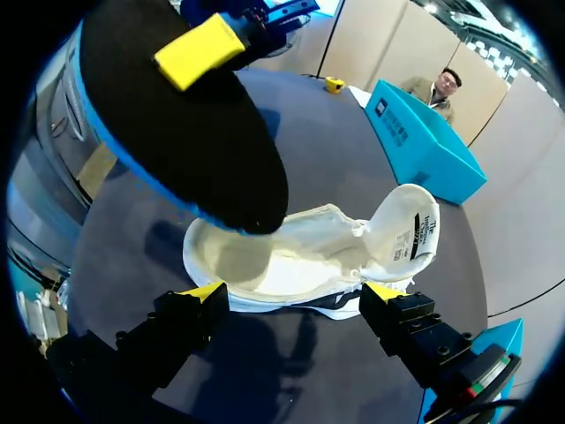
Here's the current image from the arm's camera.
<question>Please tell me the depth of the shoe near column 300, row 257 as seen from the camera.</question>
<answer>approx. 21.7 cm</answer>
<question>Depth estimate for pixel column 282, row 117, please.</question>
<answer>approx. 40.7 cm</answer>
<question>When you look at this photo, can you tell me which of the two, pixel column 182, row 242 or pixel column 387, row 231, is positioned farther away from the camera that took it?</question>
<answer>pixel column 182, row 242</answer>
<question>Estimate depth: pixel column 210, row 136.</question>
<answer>approx. 6.4 cm</answer>
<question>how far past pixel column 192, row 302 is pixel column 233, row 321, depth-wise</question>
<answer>approx. 11.7 cm</answer>
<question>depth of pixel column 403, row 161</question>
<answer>approx. 36.0 cm</answer>
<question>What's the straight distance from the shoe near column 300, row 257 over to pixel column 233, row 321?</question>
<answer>approx. 11.4 cm</answer>
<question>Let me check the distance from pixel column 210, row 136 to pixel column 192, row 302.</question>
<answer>approx. 7.2 cm</answer>
